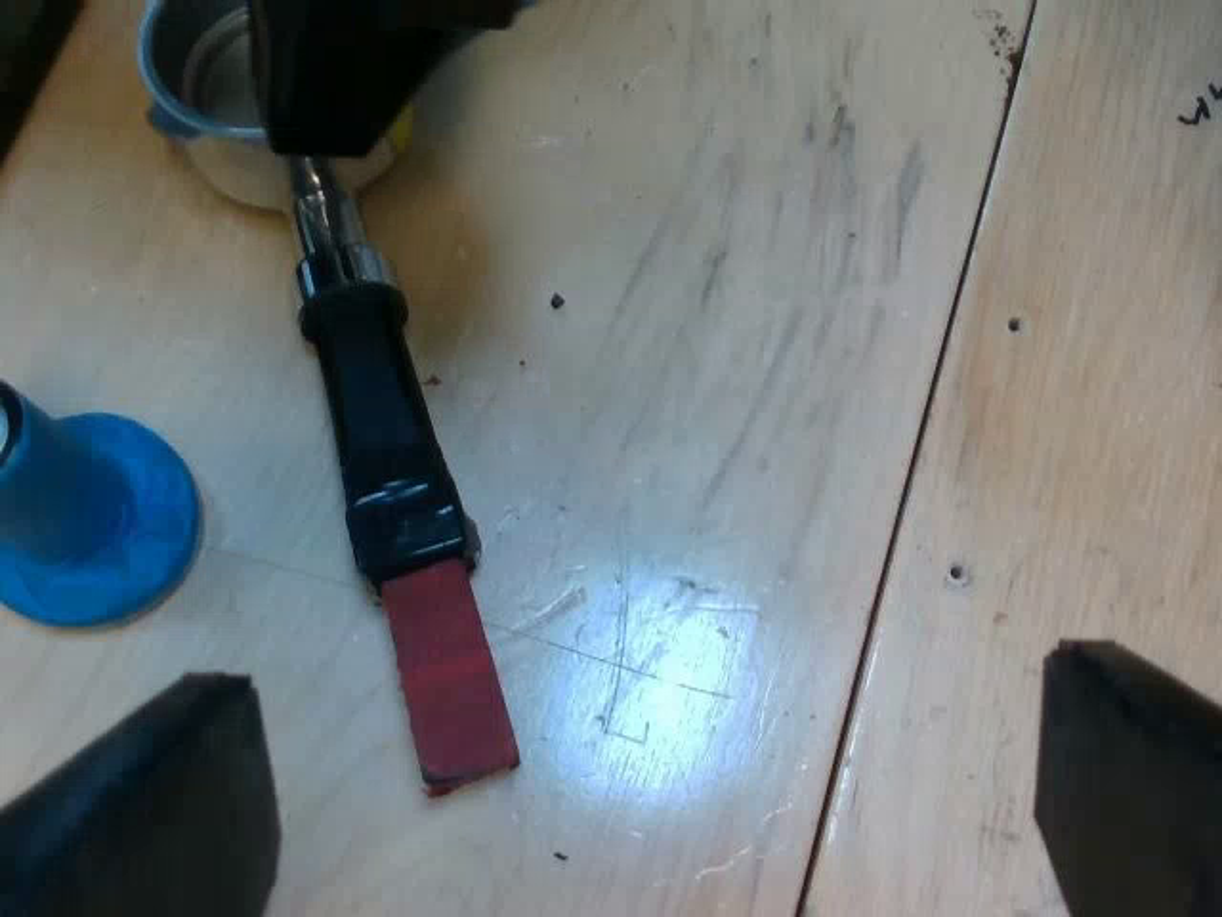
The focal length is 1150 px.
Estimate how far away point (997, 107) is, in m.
0.326
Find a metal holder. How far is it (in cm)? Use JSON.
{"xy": [382, 440], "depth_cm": 26.4}
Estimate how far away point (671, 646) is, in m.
0.279
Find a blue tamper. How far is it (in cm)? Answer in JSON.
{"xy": [77, 516], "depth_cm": 24.1}
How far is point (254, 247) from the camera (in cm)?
30.0
